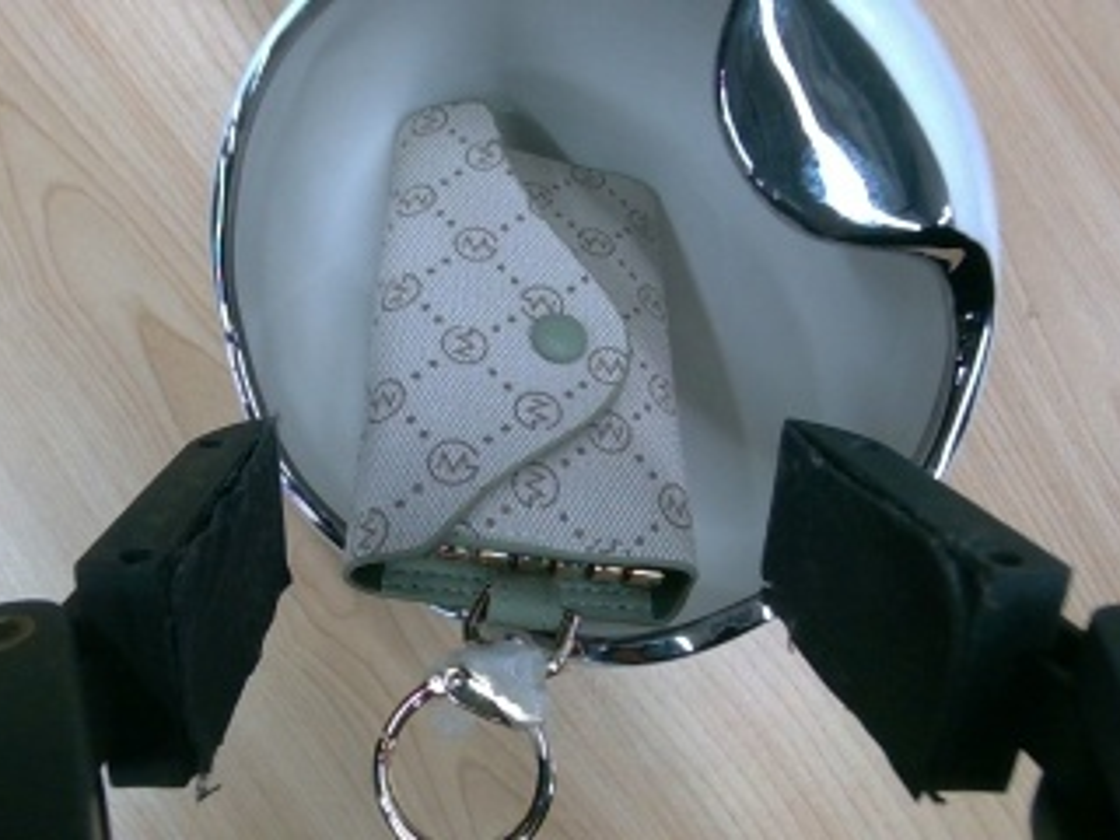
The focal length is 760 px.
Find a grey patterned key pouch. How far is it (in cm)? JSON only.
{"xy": [519, 498], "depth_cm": 12.9}
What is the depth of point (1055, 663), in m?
0.065
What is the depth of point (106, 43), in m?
0.206
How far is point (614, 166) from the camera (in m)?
0.175
